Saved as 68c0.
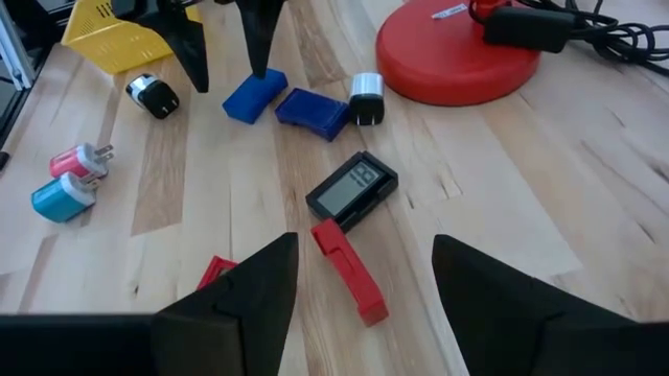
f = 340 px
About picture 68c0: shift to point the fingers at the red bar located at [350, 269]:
0.2 cm to the left, 5.5 cm down
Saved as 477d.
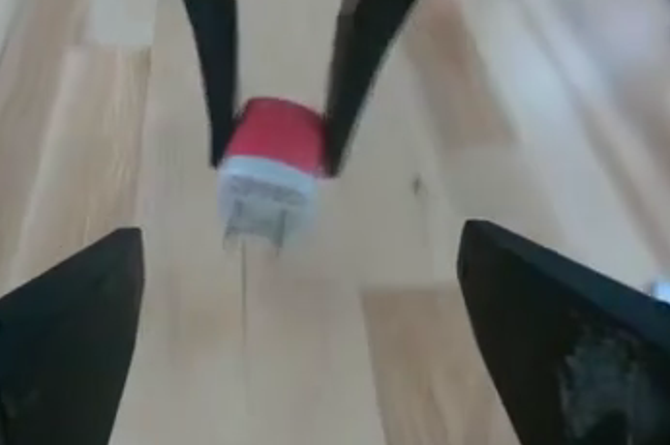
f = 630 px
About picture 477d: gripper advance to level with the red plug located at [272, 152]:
7.0 cm
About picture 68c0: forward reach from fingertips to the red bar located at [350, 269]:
7.0 cm
